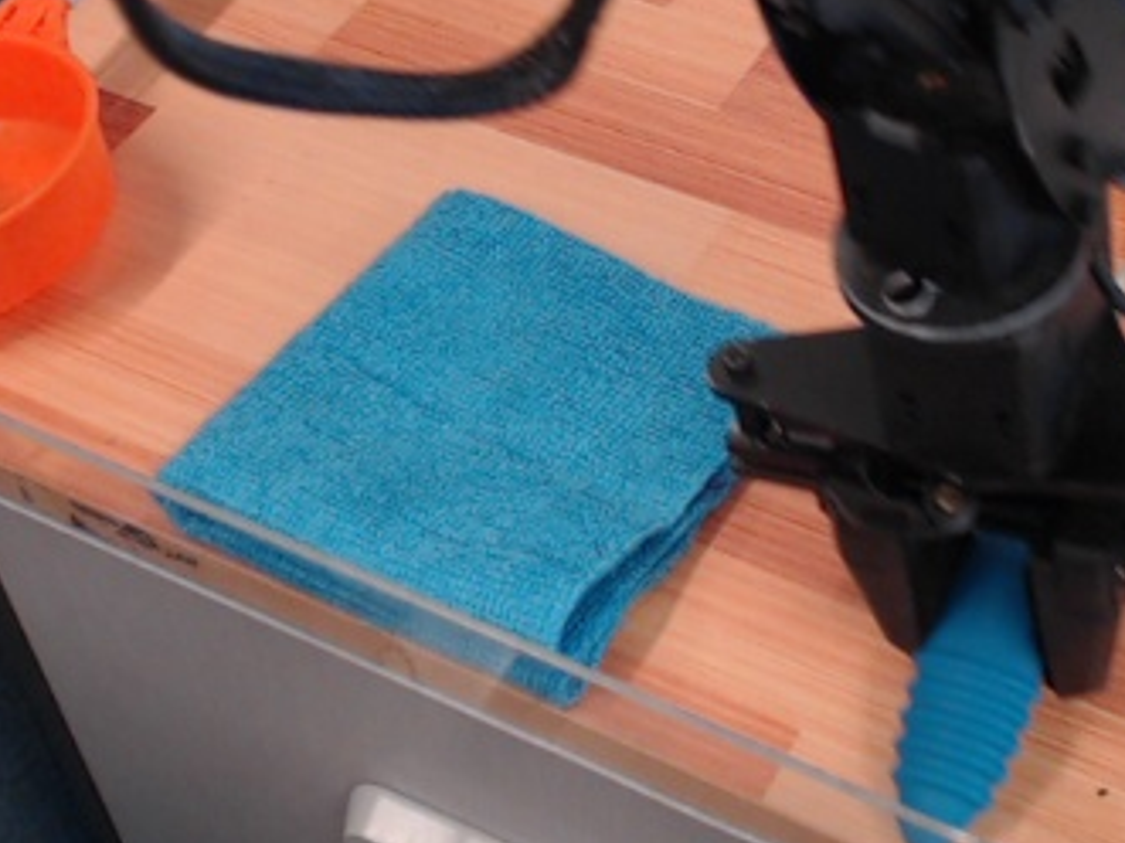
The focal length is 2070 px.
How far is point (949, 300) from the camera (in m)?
0.312
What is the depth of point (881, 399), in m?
0.344
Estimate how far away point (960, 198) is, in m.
0.296
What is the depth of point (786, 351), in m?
0.371
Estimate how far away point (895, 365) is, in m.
0.335
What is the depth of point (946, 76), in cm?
29.6
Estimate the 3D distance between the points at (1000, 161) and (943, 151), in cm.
0.9
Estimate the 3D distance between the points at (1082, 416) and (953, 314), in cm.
5.1
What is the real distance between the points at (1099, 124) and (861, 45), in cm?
3.6
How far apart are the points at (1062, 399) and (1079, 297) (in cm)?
1.7
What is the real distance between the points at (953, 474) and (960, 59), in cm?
8.1
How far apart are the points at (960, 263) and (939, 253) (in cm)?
0.3
